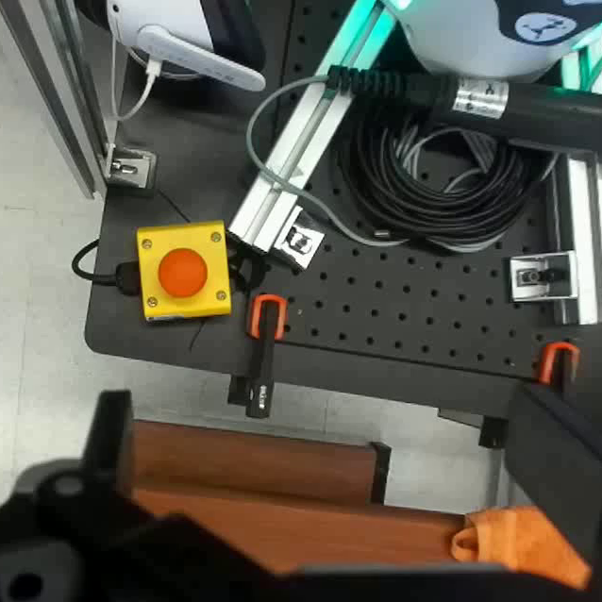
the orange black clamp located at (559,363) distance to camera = 623 mm
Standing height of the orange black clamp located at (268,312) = 19 mm
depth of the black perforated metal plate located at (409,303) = 625 mm
